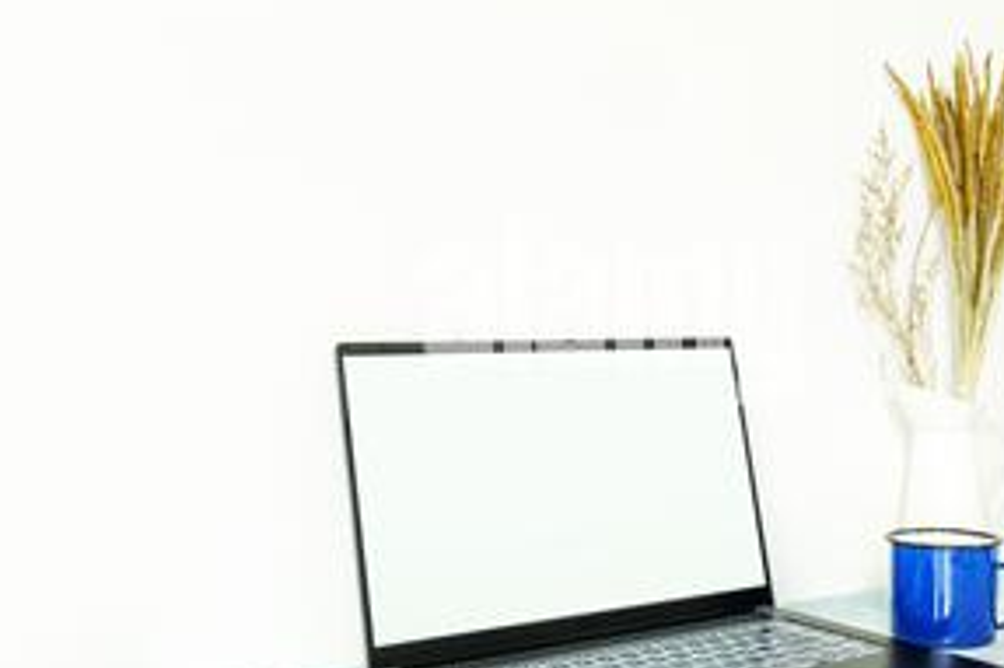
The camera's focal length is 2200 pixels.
the laptop bezel width across: 0.30 metres.
the white ceramic vase range from camera: 1.95 metres.
